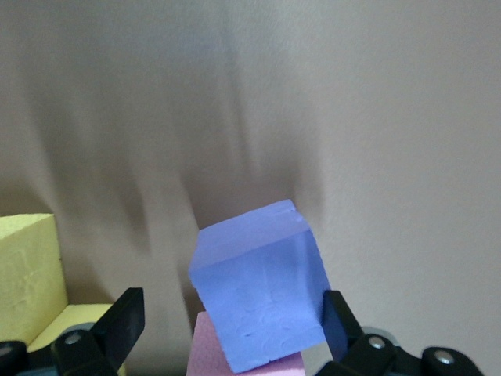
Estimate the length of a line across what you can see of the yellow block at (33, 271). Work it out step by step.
True size ≈ 6.8 cm
Opposite edges: (33, 215), (33, 339)
Size in the image = 339 − 215 = 124 px
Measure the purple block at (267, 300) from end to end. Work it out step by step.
True size ≈ 7.8 cm
Opposite edges: (236, 217), (288, 355)
Size in the image = √((288 − 236)² + (355 − 217)²) = 147 px
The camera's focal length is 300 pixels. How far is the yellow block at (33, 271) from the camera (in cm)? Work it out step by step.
Depth = focal length × true size ÷ size in the image = 300 × 6.8 ÷ 124 = 16.5 cm
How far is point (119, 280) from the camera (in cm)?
19.5
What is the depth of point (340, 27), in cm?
16.9
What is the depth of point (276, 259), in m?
0.14
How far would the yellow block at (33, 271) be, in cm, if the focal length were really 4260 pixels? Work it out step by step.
Depth = focal length × true size ÷ size in the image = 4260 × 6.8 ÷ 124 = 233.6 cm
